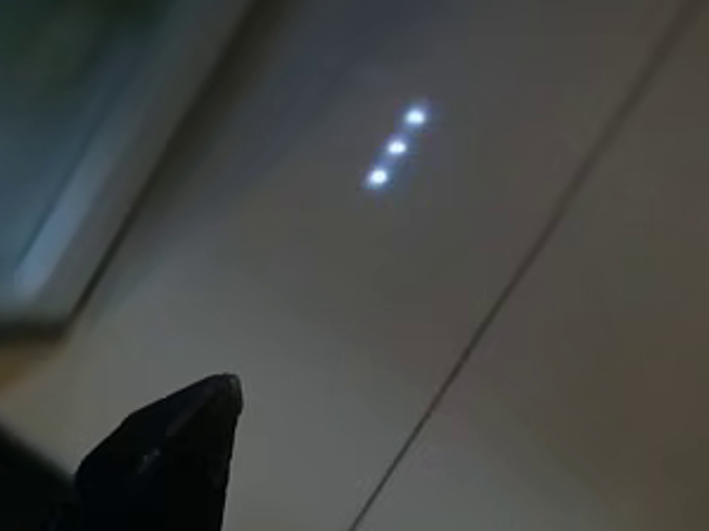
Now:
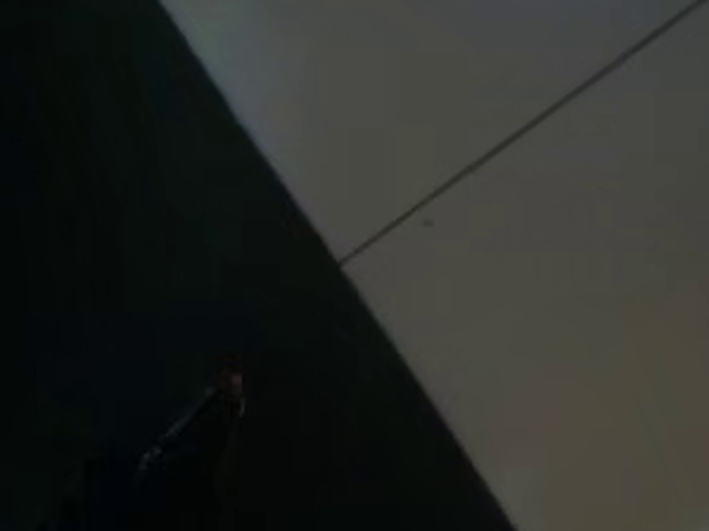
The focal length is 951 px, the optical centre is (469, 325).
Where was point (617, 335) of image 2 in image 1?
out of view
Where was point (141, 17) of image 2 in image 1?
[21, 463]
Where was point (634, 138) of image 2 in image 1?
[503, 413]
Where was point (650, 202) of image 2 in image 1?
[541, 462]
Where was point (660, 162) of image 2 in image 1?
[535, 424]
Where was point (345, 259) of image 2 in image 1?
out of view
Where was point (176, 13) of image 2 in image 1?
[52, 449]
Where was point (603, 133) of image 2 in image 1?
[475, 418]
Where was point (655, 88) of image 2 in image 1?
[504, 363]
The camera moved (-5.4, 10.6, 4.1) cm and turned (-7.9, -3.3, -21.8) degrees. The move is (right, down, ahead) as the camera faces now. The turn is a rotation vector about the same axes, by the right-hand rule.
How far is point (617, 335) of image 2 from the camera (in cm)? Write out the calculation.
Same point in image 1: out of view, so can't triangulate
Estimated depth ≈ 63.9 cm
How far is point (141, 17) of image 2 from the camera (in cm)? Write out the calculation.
Same point in image 1: (21, 463)
Lens distortion: small
Without the rotation = (21, 463) rotated by (7.9, 3.3, 21.8) degrees = (90, 171)
Parallax in y = 171 - 17 = 154 px
Pixels from centre = 171 - 325 = -154 px
Depth = (focal length · move down - pixels from centre · move ahead) / parallax = (951 · 10.6 - (-154) · 4.1) / 154 = (10080.6 - (-631.4)) / 154 = 10712 / 154 = 69.6 cm
